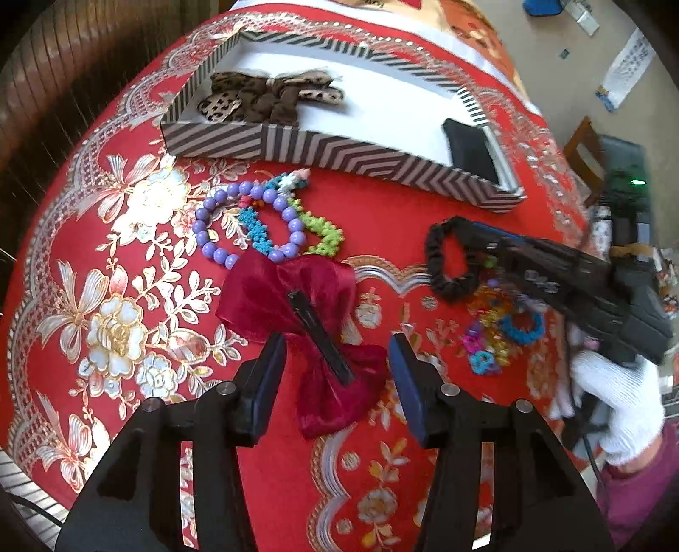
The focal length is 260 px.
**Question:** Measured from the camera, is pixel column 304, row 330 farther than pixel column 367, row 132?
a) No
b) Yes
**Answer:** a)

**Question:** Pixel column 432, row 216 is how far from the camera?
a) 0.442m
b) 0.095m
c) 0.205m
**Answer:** c)

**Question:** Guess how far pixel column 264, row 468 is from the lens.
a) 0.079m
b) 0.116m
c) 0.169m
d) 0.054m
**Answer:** b)

